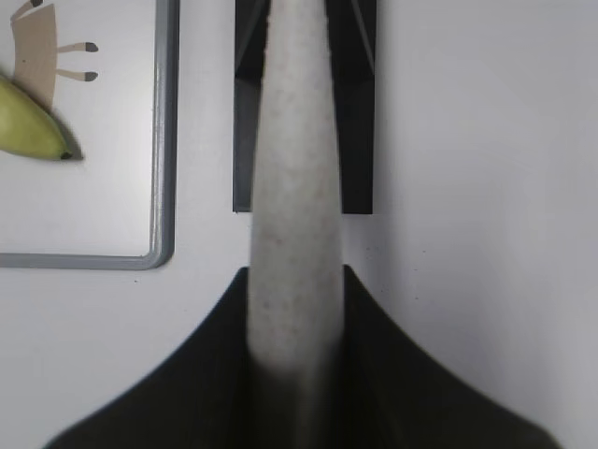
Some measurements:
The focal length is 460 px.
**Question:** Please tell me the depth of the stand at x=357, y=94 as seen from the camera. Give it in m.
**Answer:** 0.253 m

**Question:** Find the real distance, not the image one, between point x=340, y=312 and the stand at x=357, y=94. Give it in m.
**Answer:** 0.186 m

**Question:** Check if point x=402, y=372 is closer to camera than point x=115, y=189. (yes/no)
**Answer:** yes

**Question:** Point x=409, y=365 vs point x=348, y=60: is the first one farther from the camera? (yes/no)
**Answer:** no

